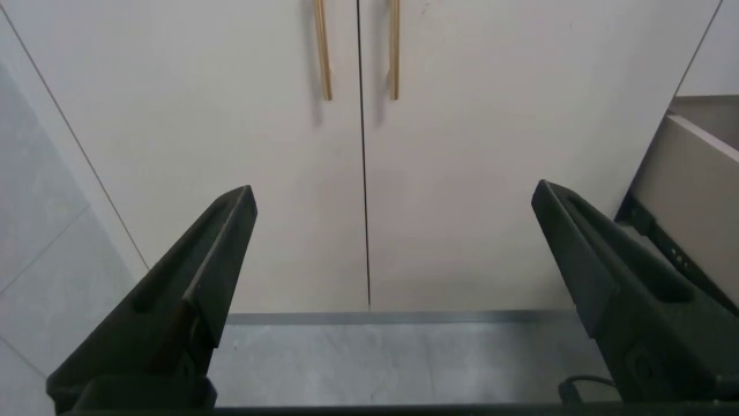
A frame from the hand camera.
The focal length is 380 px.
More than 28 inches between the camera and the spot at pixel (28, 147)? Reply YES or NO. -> NO
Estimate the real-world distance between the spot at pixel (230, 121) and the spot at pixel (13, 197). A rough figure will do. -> 11 inches
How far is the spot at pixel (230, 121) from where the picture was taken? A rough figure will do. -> 20 inches
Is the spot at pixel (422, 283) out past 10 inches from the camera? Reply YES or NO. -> YES
